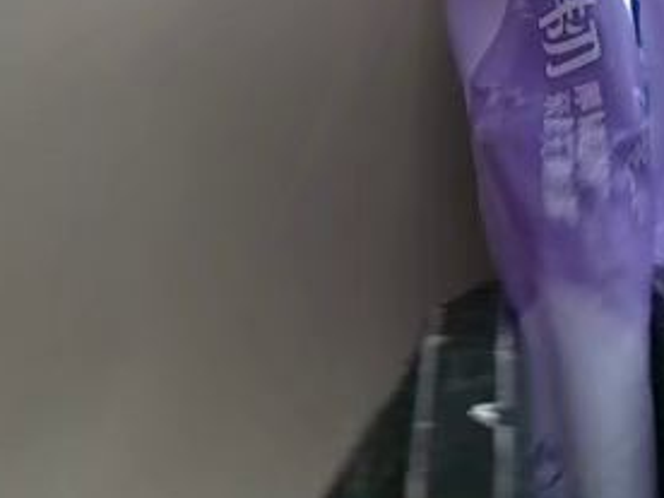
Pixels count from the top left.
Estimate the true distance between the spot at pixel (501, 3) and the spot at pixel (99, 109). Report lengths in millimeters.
I'd say 44 millimeters.
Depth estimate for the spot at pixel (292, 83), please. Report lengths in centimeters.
About 11.5 centimeters.
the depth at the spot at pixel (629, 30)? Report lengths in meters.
0.083 meters or so.
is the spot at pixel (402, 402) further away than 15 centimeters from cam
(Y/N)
N
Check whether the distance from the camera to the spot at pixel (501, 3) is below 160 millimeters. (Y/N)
Y
